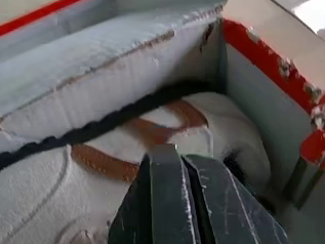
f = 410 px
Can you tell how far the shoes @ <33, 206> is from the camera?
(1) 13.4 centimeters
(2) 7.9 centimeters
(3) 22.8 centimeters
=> 1
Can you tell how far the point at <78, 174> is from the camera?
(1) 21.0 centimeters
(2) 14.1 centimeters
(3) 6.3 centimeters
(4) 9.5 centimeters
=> 2
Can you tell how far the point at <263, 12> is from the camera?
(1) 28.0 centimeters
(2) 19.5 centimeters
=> 1
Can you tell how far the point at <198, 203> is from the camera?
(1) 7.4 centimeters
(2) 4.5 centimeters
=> 1
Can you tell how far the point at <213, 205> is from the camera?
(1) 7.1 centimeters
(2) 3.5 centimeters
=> 1
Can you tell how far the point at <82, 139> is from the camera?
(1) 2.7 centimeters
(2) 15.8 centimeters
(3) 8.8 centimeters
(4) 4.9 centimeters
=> 2
